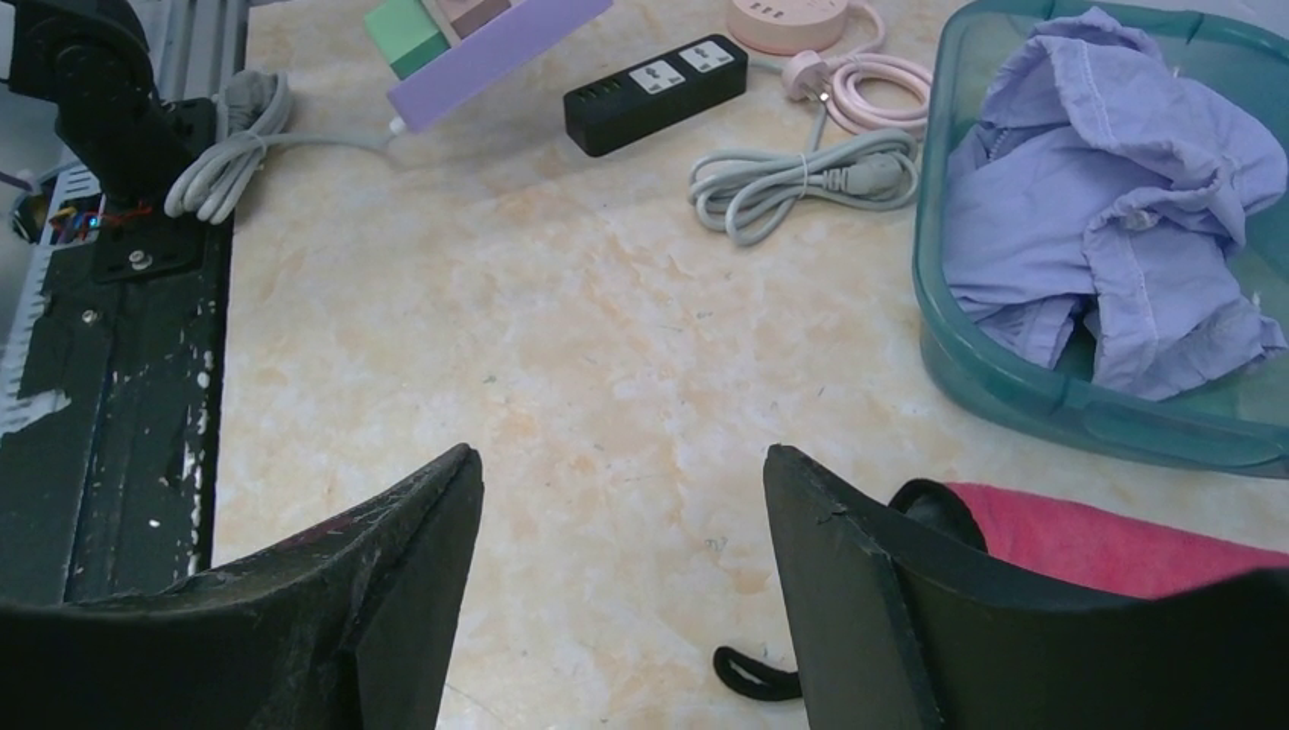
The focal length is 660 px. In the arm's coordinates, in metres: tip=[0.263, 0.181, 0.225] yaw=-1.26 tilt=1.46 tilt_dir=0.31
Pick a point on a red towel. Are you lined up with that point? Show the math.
Red towel: pixel (1093, 548)
Going straight down, the gripper lands at: (629, 651)
Offset right in the image ≈ 0.233 m
Offset up in the image ≈ 0.043 m
Image right, in the arm's axes = (cos(yaw), sin(yaw)) = (cos(-1.26), sin(-1.26)) = (0.306, -0.952)
Image up, in the arm's axes = (-sin(yaw), cos(yaw)) = (0.952, 0.306)
Move = offset right * image right + offset up * image up = 0.233 * (0.306, -0.952) + 0.043 * (0.952, 0.306) = (0.112, -0.209) m
Goal = tip + move = (0.263, 0.181) + (0.112, -0.209) = (0.375, -0.028) m
Distance to move = sqrt(0.112^2 + (-0.209)^2) = 0.237 m
Lined up (within 0.02 m)? 0.237 >= 0.02, so no
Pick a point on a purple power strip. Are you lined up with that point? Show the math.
Purple power strip: pixel (432, 98)
Going straight down, the gripper lands at: (629, 651)
Offset right in the image ≈ -0.134 m
Offset up in the image ≈ 0.320 m
Image right, in the arm's axes = (cos(yaw), sin(yaw)) = (cos(-1.26), sin(-1.26)) = (0.306, -0.952)
Image up, in the arm's axes = (-sin(yaw), cos(yaw)) = (0.952, 0.306)
Move = offset right * image right + offset up * image up = -0.134 * (0.306, -0.952) + 0.320 * (0.952, 0.306) = (0.264, 0.225) m
Goal = tip + move = (0.263, 0.181) + (0.264, 0.225) = (0.527, 0.406) m
Distance to move = sqrt(0.264^2 + 0.225^2) = 0.347 m
Lined up (within 0.02 m)? 0.347 >= 0.02, so no
